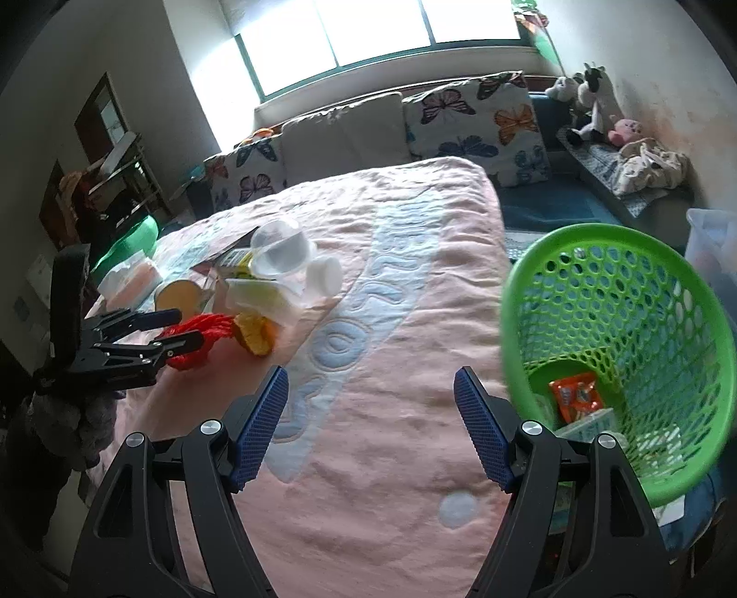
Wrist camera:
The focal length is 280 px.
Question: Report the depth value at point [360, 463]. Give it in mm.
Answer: 159mm

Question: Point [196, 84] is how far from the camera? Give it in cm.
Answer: 111.5cm

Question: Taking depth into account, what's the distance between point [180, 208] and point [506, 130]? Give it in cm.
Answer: 203.0cm

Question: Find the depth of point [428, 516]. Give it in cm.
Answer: 12.3cm

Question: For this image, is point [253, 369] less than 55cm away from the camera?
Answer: yes

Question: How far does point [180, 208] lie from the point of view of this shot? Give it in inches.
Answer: 64.0in

